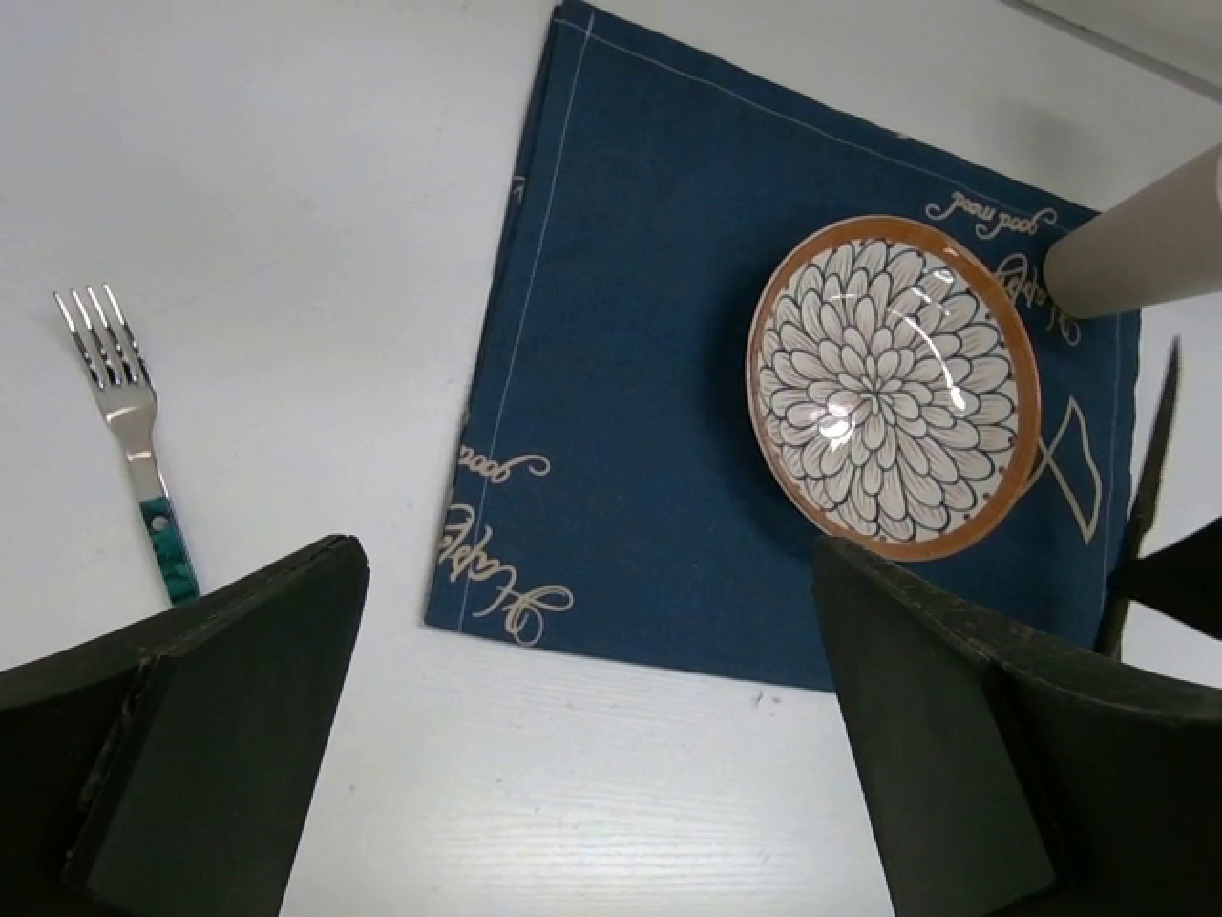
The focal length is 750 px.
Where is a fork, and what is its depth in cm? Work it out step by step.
Position in the image: (107, 348)
Opposite edges: (84, 289), (198, 585)
Span in pixels = sqrt((198 - 84)^2 + (585 - 289)^2) = 317 px
True span: about 14.8 cm
Distance from the camera = focal length * true span / span in pixels = 750 * 14.8 / 317 = 35.0 cm
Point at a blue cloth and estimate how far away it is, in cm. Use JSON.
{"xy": [621, 526], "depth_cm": 41.0}
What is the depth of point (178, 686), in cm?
8.7
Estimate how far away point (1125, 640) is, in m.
0.509
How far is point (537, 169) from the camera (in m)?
0.418
